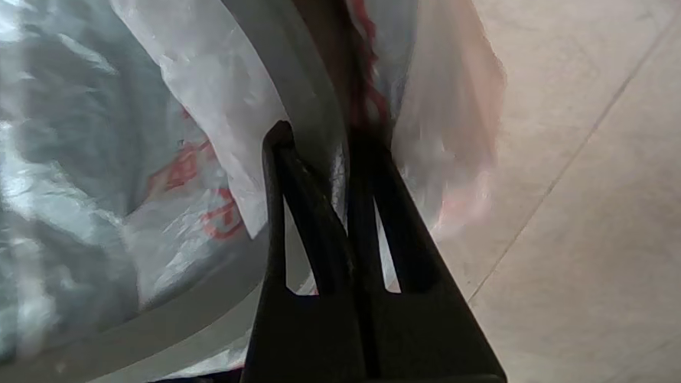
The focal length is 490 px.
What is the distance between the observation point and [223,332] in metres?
0.168

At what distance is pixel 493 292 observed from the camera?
26.93 inches

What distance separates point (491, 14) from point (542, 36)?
45mm

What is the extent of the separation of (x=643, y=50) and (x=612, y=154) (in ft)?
0.380

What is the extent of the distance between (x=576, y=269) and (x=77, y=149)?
0.599 meters

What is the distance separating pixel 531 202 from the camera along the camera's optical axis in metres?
0.536

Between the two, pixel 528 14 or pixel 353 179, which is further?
pixel 528 14

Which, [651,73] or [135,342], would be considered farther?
[651,73]

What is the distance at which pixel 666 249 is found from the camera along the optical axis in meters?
0.585

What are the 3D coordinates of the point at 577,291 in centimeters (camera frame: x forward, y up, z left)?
(66.4, -12.7, -30.0)

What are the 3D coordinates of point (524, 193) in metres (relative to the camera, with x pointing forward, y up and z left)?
(0.526, -0.001, -0.188)

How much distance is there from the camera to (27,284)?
0.623 ft

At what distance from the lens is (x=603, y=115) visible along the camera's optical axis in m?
0.440

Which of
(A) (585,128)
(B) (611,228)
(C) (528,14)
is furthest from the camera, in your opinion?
(B) (611,228)

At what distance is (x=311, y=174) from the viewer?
11.4 centimetres

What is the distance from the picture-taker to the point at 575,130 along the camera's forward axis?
0.455 metres

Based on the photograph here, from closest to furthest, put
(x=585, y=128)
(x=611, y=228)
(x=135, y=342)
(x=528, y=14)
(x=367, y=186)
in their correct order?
(x=367, y=186)
(x=135, y=342)
(x=528, y=14)
(x=585, y=128)
(x=611, y=228)

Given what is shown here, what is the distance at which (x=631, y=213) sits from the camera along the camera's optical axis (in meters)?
0.540

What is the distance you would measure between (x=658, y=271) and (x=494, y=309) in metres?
0.201

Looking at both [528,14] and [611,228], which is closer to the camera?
[528,14]

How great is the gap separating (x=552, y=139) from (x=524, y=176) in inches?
2.10

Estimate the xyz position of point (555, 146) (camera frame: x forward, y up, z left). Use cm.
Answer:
(47.1, 4.2, -19.7)

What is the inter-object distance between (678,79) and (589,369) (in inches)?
23.11
